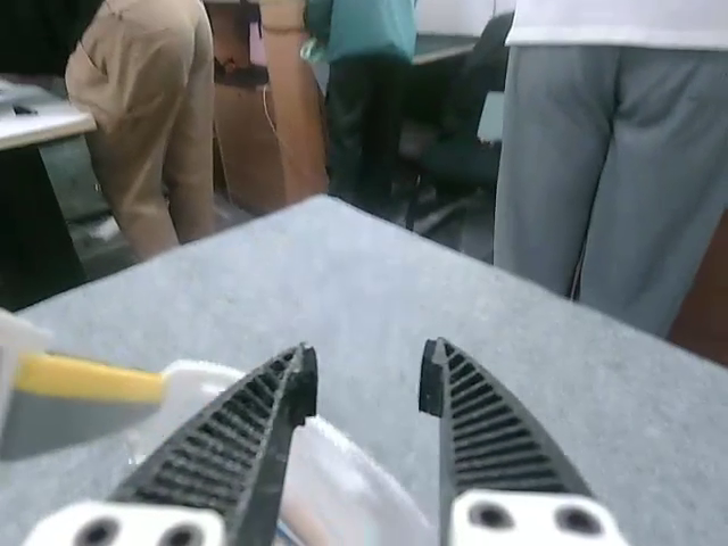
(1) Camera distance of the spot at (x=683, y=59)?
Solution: 0.613 metres
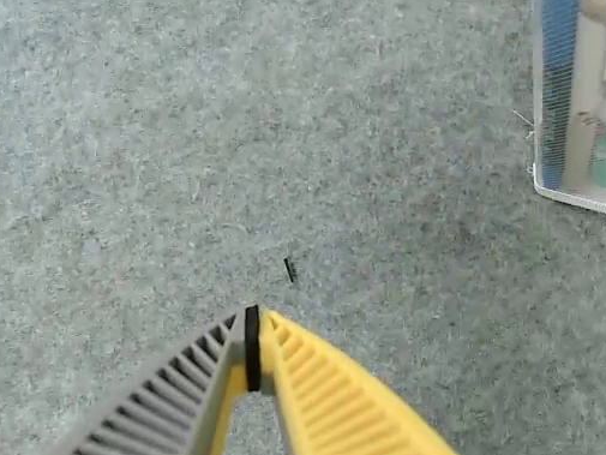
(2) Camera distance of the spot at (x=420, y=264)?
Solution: 0.277 metres
